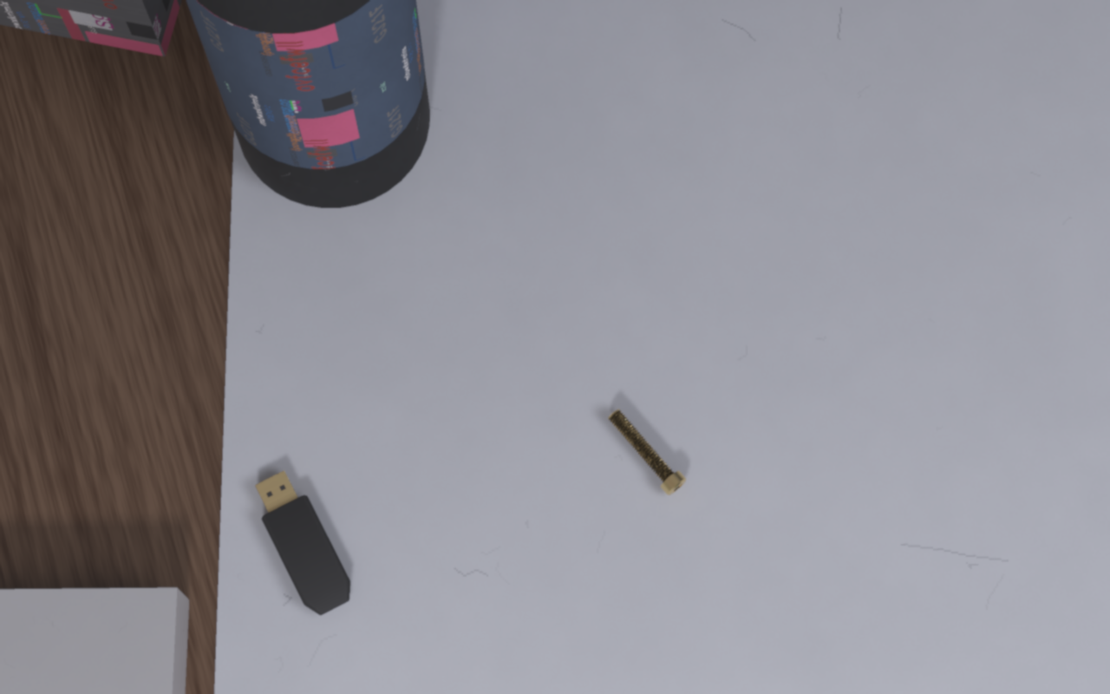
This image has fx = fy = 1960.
required jaw opening for the USB stick (mm): 18
length estimate for the USB stick (mm): 54
the USB stick distance to camera (mm): 709
